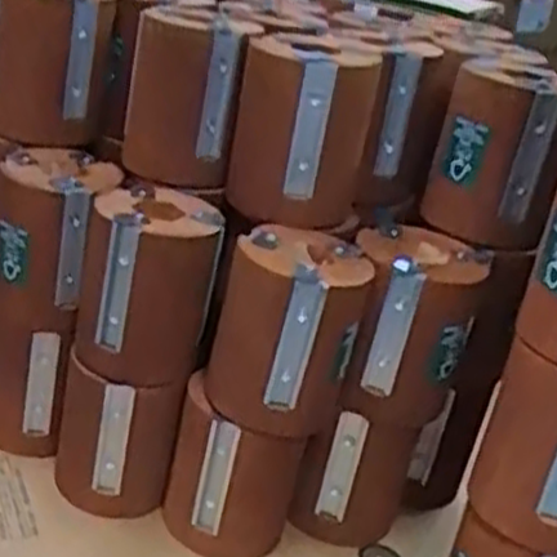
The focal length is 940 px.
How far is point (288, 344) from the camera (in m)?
0.516
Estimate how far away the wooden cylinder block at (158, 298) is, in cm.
58.4
